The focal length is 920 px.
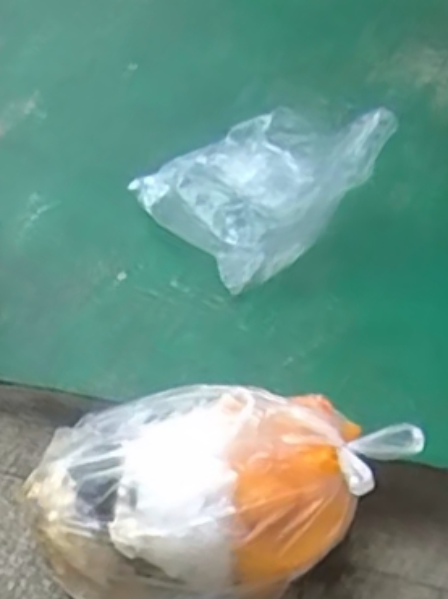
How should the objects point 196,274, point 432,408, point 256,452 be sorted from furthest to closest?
point 196,274, point 432,408, point 256,452

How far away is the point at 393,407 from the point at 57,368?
0.508 meters

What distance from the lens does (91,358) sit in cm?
136.0

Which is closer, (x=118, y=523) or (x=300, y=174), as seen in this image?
(x=118, y=523)

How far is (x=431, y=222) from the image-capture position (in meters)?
1.386

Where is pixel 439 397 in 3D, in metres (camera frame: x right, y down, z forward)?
(0.279, 0.129, 1.219)

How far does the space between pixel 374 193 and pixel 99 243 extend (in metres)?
0.422

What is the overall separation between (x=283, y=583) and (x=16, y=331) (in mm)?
602

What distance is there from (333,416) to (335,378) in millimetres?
142

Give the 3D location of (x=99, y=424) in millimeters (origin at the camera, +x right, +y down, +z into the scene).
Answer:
(-155, 156, 1128)

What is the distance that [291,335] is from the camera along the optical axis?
4.149 feet

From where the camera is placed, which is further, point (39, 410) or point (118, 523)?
point (39, 410)

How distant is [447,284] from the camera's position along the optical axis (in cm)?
131.5

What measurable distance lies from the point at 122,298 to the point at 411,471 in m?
0.477

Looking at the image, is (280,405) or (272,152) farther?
(272,152)

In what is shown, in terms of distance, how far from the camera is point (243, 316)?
1.293 meters

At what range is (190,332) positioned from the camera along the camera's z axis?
130.3cm

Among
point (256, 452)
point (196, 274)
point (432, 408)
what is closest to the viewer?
point (256, 452)

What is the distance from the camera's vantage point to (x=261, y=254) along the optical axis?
4.288ft

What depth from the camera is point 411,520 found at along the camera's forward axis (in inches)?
48.33

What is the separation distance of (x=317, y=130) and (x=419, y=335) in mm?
357

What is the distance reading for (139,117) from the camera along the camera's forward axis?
1.648 metres

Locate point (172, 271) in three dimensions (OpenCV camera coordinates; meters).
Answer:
(-0.076, -0.040, 1.343)
